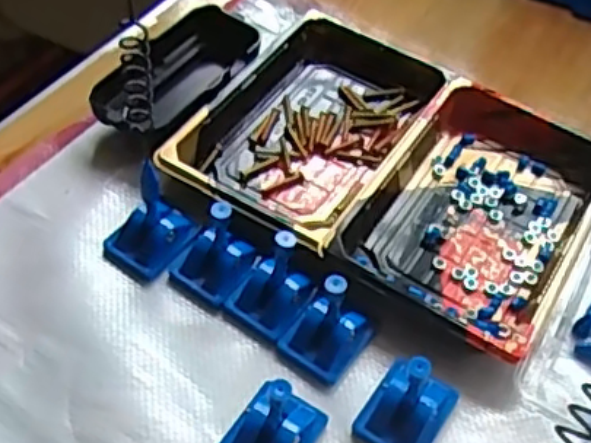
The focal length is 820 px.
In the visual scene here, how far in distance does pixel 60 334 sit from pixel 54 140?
0.129 m

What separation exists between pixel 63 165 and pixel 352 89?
18.1 centimetres

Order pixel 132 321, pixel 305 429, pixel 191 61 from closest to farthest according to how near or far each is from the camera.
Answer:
pixel 305 429 < pixel 132 321 < pixel 191 61

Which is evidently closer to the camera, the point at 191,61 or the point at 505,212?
the point at 505,212

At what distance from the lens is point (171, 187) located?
0.448 m

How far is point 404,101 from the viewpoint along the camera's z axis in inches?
19.78

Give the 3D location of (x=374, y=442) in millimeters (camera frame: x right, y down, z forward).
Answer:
(35, 99, 365)

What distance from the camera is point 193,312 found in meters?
0.405

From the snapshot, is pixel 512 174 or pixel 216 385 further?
pixel 512 174

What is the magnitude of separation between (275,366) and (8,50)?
0.897 m

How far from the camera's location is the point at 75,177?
18.10 inches

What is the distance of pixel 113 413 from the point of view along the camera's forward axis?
36.9 centimetres

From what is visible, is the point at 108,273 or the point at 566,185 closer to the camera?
the point at 108,273

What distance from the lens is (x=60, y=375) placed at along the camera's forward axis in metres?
0.381

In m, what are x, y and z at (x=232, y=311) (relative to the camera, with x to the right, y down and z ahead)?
(-0.031, 0.044, 0.404)

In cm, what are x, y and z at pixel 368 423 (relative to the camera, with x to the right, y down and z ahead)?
(3.3, 9.1, 36.6)

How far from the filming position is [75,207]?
1.466 ft

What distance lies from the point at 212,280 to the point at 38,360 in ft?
0.295

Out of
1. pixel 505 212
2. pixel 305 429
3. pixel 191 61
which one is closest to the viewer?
pixel 305 429

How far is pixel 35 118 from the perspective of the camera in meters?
0.481

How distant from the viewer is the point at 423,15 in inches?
22.62

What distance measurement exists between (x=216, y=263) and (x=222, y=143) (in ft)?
0.307
